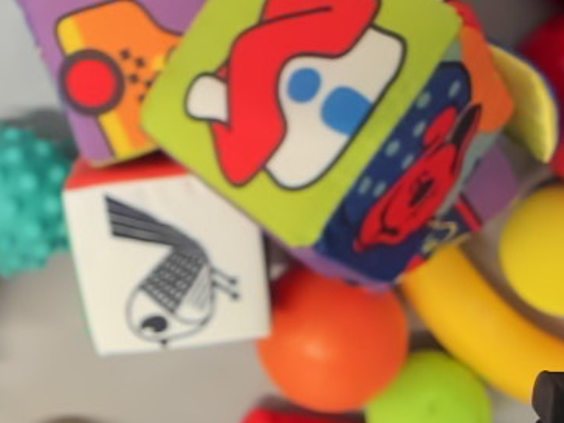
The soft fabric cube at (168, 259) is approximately 7.8 centimeters in width.
